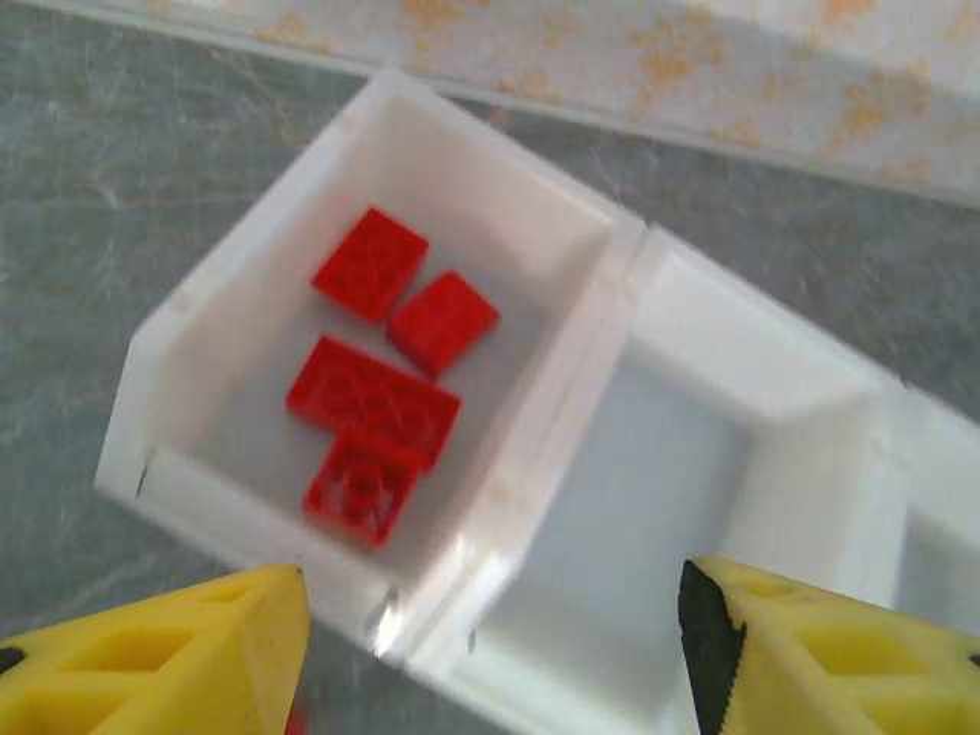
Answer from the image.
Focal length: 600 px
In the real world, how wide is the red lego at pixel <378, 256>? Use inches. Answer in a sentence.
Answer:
Measured across, the red lego at pixel <378, 256> comes to 1.3 inches.
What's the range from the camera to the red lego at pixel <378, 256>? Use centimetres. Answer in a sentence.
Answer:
The z-distance from the camera to the red lego at pixel <378, 256> is 26.5 centimetres.
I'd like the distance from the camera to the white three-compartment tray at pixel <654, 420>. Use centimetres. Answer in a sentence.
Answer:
The white three-compartment tray at pixel <654, 420> has a depth from the camera of 29.2 centimetres.
